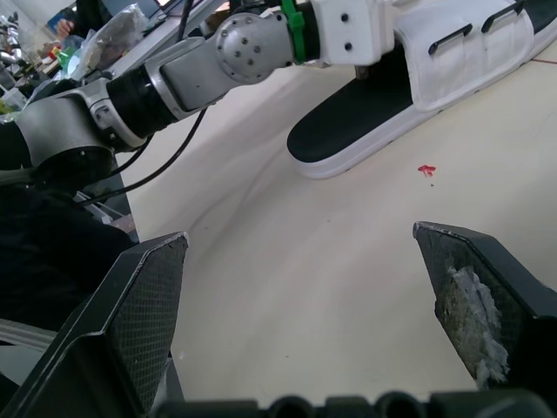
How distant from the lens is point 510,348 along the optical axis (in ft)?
0.207

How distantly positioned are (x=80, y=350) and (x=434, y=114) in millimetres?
309

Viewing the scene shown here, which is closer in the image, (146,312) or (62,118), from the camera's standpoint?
(146,312)

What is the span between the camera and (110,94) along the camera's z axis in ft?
0.950

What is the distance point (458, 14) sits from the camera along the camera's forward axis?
26.0cm

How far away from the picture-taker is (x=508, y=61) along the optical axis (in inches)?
10.72

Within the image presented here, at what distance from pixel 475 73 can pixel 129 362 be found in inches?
12.43

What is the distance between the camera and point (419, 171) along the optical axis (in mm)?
267

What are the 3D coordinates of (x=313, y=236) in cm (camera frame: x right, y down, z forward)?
(2.8, 1.9, 28.2)

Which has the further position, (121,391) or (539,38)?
(539,38)

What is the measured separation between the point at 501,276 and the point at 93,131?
31.5 cm

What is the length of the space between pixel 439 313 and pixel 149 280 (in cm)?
7.3

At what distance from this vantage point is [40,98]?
11.56 inches

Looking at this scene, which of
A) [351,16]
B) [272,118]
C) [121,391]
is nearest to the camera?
[121,391]

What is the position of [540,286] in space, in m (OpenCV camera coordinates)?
(0.049, 0.014, 0.063)

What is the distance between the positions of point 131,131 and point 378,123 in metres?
0.218

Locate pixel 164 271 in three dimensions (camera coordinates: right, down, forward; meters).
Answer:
(-0.029, 0.015, 0.086)

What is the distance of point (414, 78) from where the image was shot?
0.265 m

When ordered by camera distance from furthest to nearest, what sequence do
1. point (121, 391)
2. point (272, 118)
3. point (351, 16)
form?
point (272, 118) → point (351, 16) → point (121, 391)

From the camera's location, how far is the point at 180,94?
0.296m

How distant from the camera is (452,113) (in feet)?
0.931

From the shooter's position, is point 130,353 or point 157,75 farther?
point 157,75

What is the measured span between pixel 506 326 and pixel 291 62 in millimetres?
275
